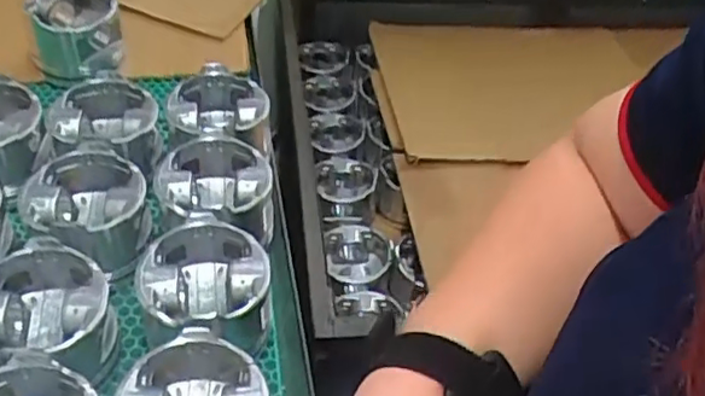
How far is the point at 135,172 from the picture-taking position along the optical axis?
66.2cm

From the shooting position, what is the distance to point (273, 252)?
725 mm

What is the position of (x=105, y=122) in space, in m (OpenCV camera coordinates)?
(-0.267, -0.082, 0.769)

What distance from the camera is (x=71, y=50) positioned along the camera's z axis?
84.3 centimetres

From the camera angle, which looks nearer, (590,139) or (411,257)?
(590,139)

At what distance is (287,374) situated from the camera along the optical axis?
23.49 inches

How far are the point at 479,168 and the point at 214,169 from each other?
64.4 centimetres

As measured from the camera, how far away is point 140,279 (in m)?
0.56

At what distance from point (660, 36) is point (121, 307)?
199.2 centimetres

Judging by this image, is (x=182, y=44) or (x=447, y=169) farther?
(x=447, y=169)

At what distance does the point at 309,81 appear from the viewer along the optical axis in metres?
1.69

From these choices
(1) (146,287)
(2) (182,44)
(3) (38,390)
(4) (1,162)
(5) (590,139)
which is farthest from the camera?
(2) (182,44)

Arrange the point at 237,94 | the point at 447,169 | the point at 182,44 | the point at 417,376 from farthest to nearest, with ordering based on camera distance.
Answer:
the point at 447,169
the point at 182,44
the point at 237,94
the point at 417,376

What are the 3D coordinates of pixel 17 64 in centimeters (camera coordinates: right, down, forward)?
(-69.6, -27.7, 147.8)

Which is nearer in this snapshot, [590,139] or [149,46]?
[590,139]

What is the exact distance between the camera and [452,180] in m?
1.27

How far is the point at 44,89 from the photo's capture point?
871mm

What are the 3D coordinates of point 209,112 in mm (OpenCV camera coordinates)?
(-168, -100, 836)

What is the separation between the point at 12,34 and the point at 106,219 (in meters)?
0.97

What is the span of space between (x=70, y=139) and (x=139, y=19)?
16.65 inches

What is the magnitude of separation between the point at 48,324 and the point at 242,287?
161 millimetres

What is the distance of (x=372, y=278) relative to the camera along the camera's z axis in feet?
3.49

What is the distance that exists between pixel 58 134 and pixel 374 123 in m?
0.96
